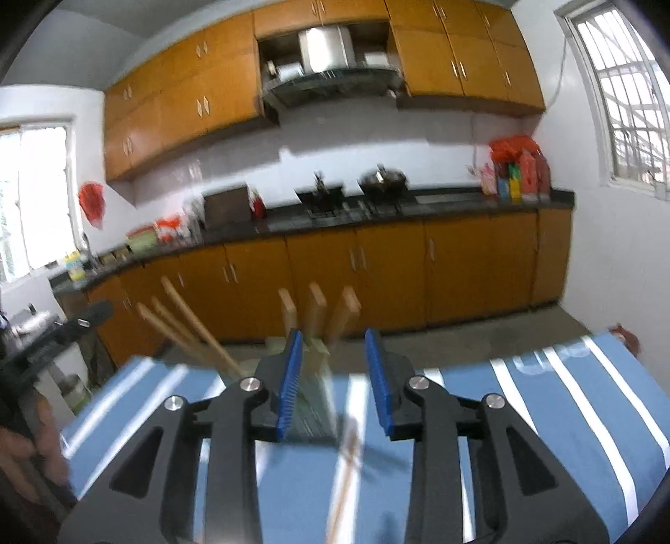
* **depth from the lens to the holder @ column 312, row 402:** 1 ft
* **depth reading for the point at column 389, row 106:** 5 ft
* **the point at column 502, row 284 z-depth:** 5 ft
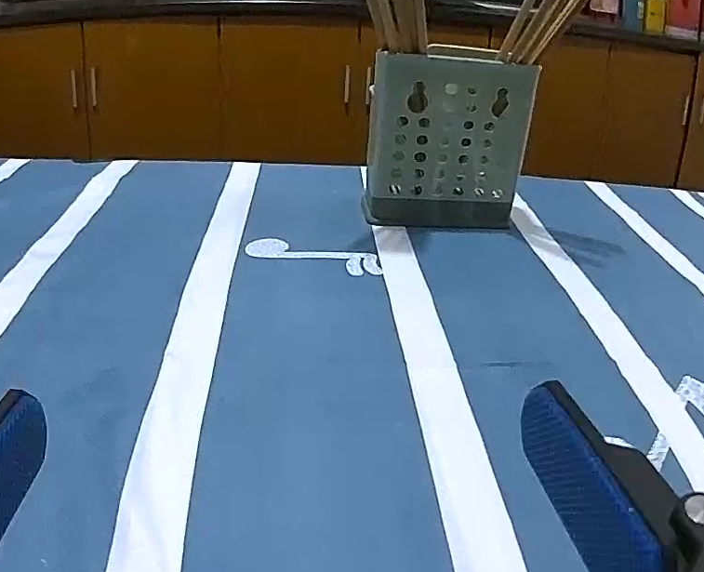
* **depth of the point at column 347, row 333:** 1 ft
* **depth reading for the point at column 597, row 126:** 6 ft
